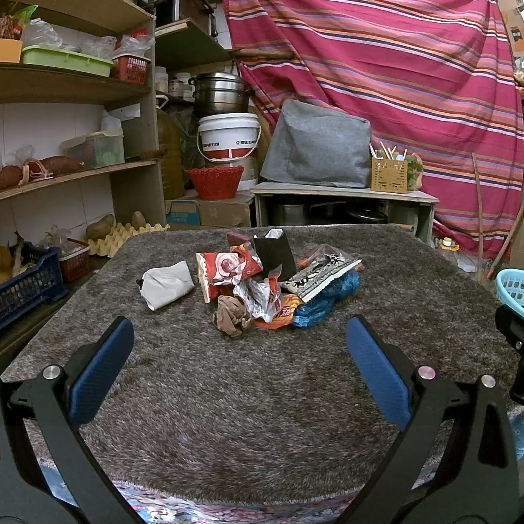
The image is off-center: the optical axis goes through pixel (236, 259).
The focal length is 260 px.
(1) Please state where the crumpled white paper wad is relative to the camera as three numbers (x, y, z) in meters, using axes x right, y down, z forward.
Solution: [-0.107, 0.057, 0.380]
(2) Estimate the camera-relative 3D coordinates of the red-and-white snack wrapper. Units: meters. Axes: x right, y down, z forward.
Solution: [-0.016, 0.031, 0.358]
(3) With the camera at the origin and axes x right, y down, z forward, what are the coordinates of the black-and-white printed packet in meters?
Solution: [0.108, 0.031, 0.319]
(4) In the camera's frame, with x right, y down, z forward, what is the (x, y, z) position of the crumpled brown paper ball in meters?
Solution: [-0.006, 0.077, 0.285]
